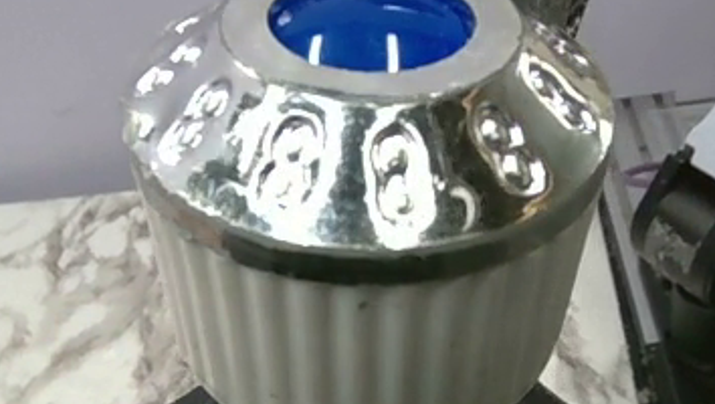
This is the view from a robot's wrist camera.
The distance from the surface at <79, 265> to the surface at <314, 209> is 76.8 cm.
In camera coordinates, the surface at <314, 209> has a depth of 5.5 cm.
Along the camera's viewing axis, the surface at <13, 360> is 70.1 cm out.
Measured from the camera, the farther of the surface at <562, 215> and the surface at <79, 265> is the surface at <79, 265>.
Looking through the camera, the surface at <196, 41> is about 6.6 cm away.
